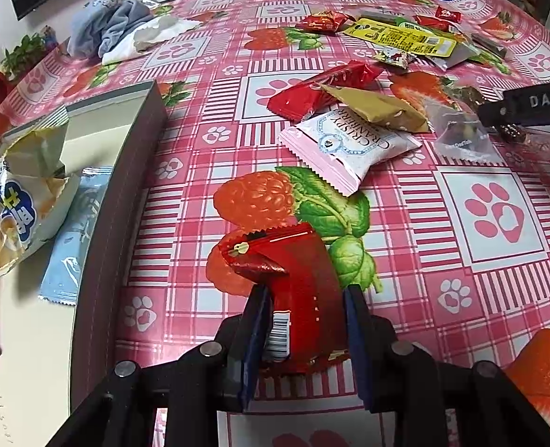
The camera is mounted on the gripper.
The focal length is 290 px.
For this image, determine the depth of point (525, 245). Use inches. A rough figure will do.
Its depth is about 5 inches.
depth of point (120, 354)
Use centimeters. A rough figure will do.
I'd say 12 centimeters.
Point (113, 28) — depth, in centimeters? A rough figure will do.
Close to 30 centimeters.
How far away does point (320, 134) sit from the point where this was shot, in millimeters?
Roughly 154 millimeters.
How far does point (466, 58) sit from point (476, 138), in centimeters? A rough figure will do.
I'd say 18 centimeters.
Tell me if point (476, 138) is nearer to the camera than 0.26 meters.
yes
